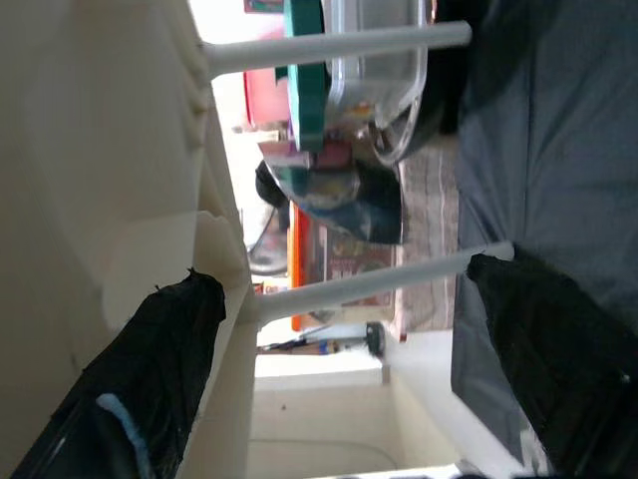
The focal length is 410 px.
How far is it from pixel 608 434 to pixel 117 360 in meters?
0.077

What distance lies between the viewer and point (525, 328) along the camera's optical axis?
0.081m

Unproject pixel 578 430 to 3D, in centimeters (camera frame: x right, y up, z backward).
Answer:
(4.2, -3.1, -6.6)

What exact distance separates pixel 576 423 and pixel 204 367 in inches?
2.77

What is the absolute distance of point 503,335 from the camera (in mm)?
88

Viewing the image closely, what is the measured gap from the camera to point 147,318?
0.074 meters

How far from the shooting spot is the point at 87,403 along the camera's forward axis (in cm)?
5.7

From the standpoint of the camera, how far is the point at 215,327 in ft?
0.320

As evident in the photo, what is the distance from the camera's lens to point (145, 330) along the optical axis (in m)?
0.070

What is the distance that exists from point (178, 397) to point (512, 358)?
0.220 ft

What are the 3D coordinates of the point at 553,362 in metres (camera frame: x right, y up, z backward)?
(0.041, -0.022, -0.072)

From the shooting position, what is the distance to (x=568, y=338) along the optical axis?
2.74 inches

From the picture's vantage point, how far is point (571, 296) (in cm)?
7.5

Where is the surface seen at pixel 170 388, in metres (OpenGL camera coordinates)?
(-0.027, -0.026, -0.071)

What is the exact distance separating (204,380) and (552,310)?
0.073 m

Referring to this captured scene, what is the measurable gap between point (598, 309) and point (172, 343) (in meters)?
0.076

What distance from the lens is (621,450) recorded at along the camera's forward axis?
0.203 ft
